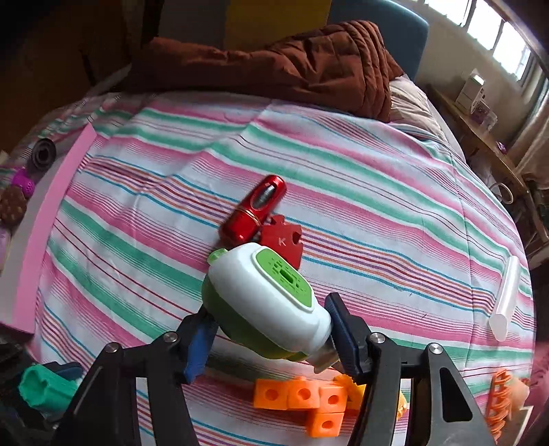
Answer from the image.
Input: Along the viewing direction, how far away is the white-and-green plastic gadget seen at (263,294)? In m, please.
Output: Depth: 0.080 m.
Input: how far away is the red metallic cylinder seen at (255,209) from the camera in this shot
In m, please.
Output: The camera is 0.159 m from the red metallic cylinder seen at (255,209).
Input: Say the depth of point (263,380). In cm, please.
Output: Maybe 10.7 cm.
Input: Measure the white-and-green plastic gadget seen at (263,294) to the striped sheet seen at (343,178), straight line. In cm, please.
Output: roughly 17.6 cm
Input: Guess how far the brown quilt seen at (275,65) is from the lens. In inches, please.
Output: The camera is 9.2 in from the brown quilt seen at (275,65).
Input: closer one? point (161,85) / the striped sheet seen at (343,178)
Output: I'd say the striped sheet seen at (343,178).
